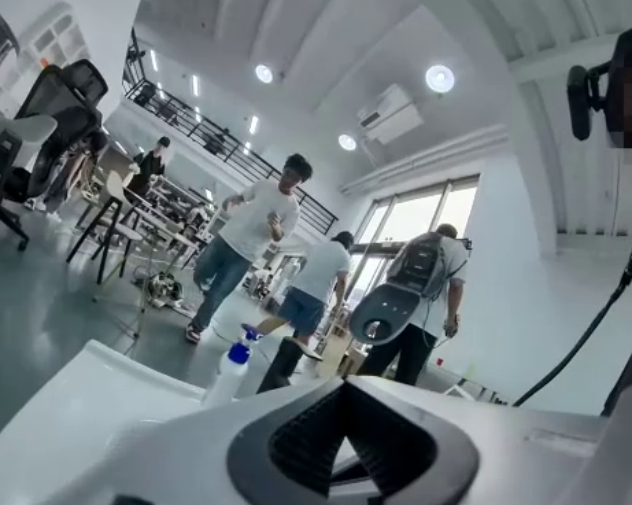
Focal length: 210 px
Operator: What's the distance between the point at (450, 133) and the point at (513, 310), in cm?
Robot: approximately 378.8 centimeters
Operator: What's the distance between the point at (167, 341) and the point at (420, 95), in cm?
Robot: approximately 535.7 centimeters
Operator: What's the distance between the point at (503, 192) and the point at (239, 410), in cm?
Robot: approximately 377.9 centimeters
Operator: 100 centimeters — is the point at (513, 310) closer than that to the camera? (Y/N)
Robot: N
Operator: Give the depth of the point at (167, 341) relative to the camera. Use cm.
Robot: approximately 123.1 centimeters
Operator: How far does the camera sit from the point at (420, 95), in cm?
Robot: approximately 337.5 centimeters
